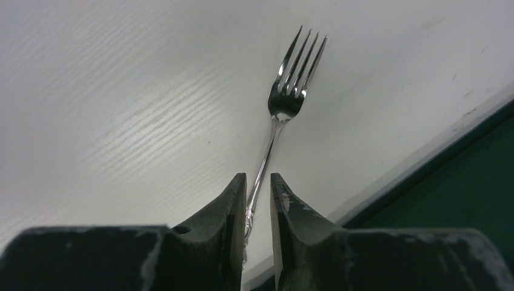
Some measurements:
Input: State the lateral offset of the silver fork with respect to the gripper tips. In mm, please.
Output: Approximately 23 mm to the right.
Input: Along the line the hand is pointing, how far ahead of the fingertips does the silver fork lie? In mm, please.
Output: About 77 mm, forward only.
